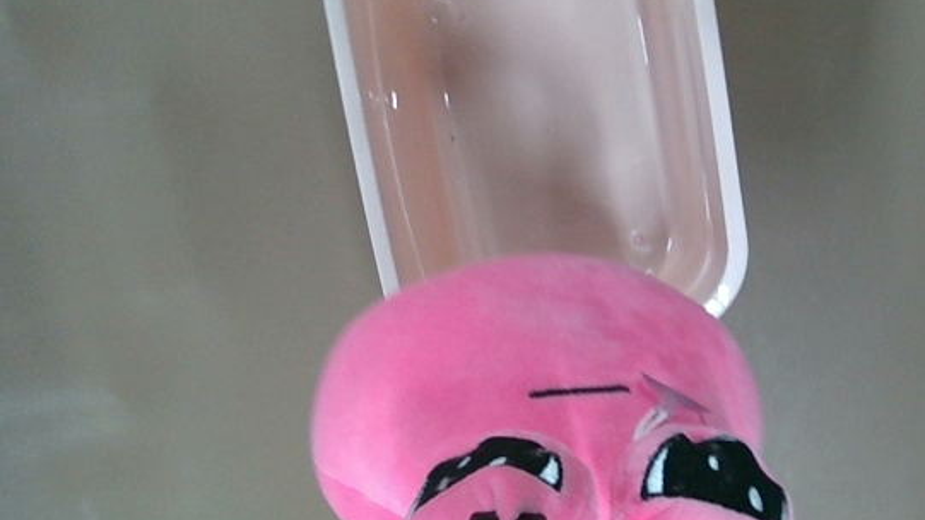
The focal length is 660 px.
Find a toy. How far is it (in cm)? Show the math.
Location: (559, 387)
Edge pixels: (317, 400), (758, 456)
Size in pixels = √((758 - 317)² + (456 - 400)²) = 445 px
Actual size ≈ 13.4 cm
Distance from the camera = focal length × actual size / size in pixels = 660 × 13.4 / 445 = 19.9 cm
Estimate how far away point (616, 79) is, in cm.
53.0
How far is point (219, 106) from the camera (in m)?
0.57
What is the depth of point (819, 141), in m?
0.53
